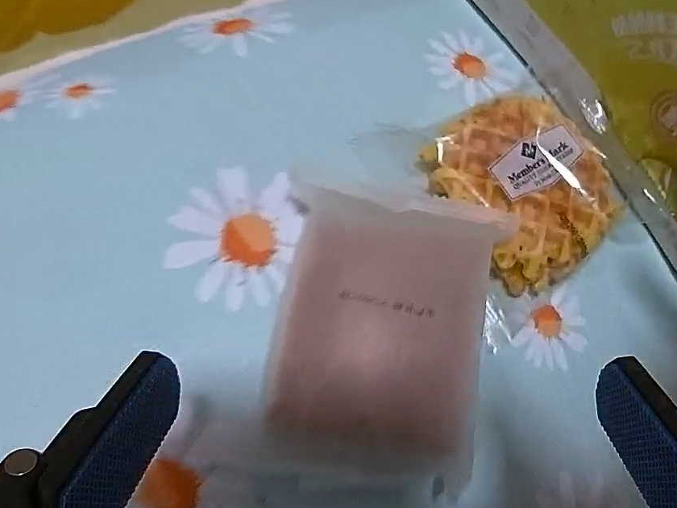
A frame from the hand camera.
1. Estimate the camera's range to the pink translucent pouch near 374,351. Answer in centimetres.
~14.8 cm.
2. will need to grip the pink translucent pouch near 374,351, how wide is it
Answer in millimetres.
~67 mm.
